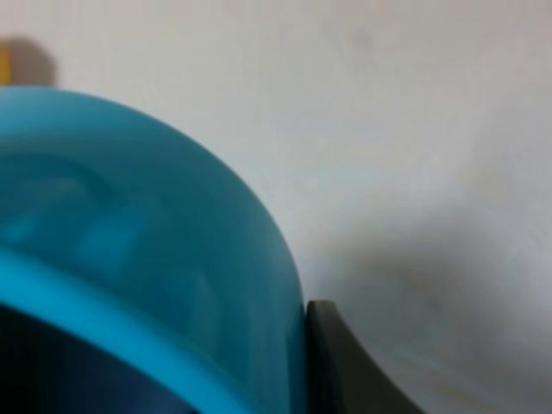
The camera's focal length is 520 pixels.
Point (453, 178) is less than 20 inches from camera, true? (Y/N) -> Y.
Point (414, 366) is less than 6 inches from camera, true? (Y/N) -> N.
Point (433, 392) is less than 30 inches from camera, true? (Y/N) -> Y.
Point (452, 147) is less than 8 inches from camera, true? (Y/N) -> N.
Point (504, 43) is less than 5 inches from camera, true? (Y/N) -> N.
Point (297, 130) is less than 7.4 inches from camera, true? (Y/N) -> N.
